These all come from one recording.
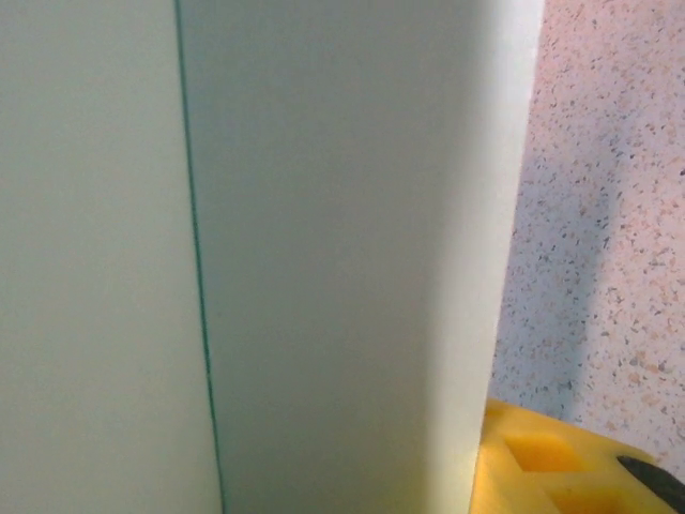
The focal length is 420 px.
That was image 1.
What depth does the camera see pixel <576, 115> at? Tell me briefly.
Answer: Maybe 226 millimeters.
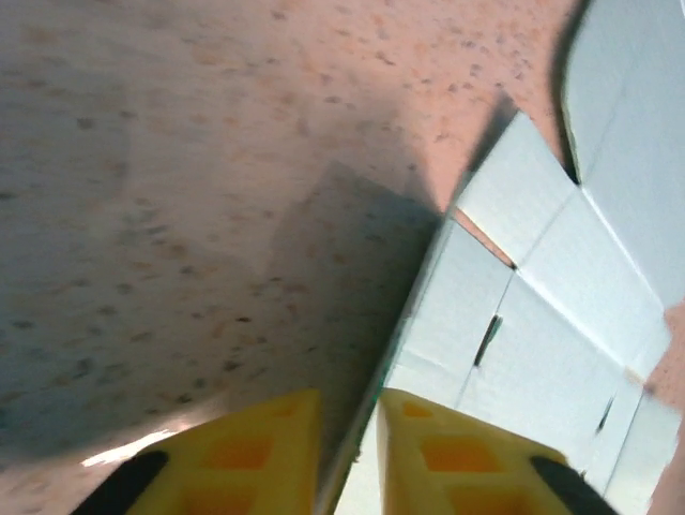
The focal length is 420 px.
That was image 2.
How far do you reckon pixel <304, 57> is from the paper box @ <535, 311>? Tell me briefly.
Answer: Looks like 136 millimeters.
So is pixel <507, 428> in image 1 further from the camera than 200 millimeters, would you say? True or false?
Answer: False
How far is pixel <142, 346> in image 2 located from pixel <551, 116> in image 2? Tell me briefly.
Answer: Around 147 millimeters, point to point.
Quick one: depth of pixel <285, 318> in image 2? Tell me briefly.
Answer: Around 102 millimeters.
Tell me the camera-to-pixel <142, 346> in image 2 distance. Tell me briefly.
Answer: Roughly 84 millimeters.
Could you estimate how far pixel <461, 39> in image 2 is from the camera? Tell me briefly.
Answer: 115 millimeters from the camera.
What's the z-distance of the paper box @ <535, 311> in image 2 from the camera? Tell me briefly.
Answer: Close to 170 millimeters.
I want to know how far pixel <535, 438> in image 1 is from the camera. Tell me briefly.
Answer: I'd estimate 69 millimeters.
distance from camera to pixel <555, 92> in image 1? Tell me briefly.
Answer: Roughly 248 millimeters from the viewpoint.
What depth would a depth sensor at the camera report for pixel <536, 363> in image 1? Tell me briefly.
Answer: Approximately 193 millimeters.
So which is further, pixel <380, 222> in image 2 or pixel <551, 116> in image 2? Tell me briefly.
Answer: Pixel <551, 116> in image 2 is farther.
